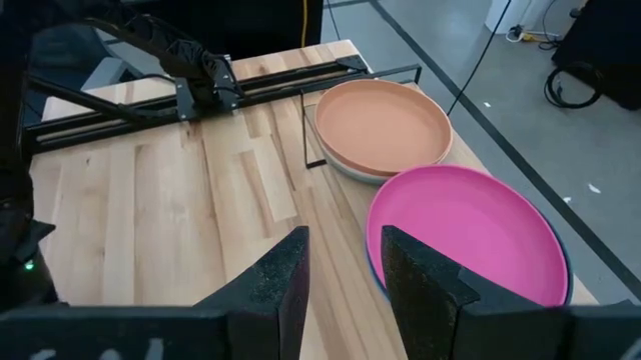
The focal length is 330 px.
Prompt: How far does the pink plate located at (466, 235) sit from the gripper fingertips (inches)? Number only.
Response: 11

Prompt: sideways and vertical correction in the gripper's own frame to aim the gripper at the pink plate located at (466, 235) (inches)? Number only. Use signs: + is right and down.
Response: 6, 5

